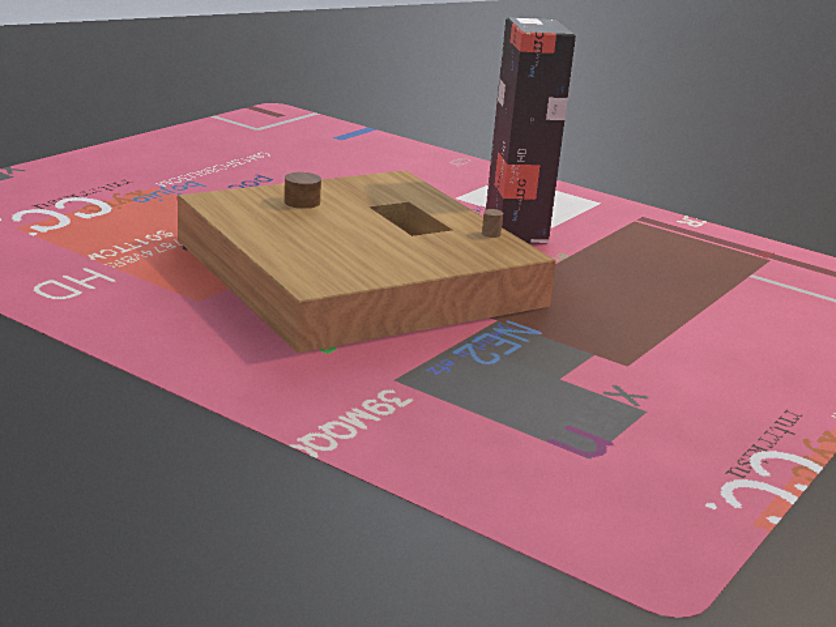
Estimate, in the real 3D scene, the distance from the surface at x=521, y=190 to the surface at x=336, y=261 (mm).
124

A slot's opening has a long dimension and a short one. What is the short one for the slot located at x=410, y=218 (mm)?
21

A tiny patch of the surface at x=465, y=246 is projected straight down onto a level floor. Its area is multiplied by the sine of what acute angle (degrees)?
90

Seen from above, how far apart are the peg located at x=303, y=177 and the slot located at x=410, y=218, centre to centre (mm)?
51

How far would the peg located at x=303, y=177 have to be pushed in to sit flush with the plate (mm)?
12

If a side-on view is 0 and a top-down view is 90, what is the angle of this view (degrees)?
24

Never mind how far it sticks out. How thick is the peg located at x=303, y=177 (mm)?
17

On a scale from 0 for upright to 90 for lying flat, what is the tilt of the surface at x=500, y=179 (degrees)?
1

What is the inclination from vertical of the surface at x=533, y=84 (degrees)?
0

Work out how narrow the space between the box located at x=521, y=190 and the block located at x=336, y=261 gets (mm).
21

